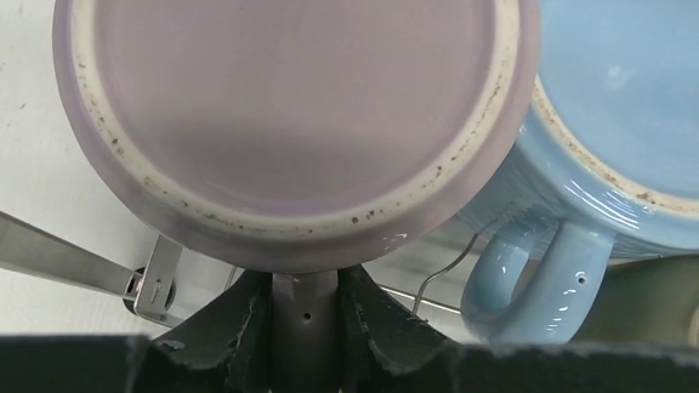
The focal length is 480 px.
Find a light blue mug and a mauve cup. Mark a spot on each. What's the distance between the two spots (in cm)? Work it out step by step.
Light blue mug: at (595, 184), depth ≈ 11.5 cm
Mauve cup: at (295, 81), depth ≈ 9.7 cm
Gap in the image plane ≈ 7.5 cm
Depth gap = 11.5 - 9.7 = 1.8 cm
Total distance = sqrt(gap in the image plane^2 + depth gap^2) = sqrt(7.5^2 + 1.8^2) = 7.7 cm
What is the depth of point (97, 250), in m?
0.231
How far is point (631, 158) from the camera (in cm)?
11.6
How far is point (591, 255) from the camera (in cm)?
12.2
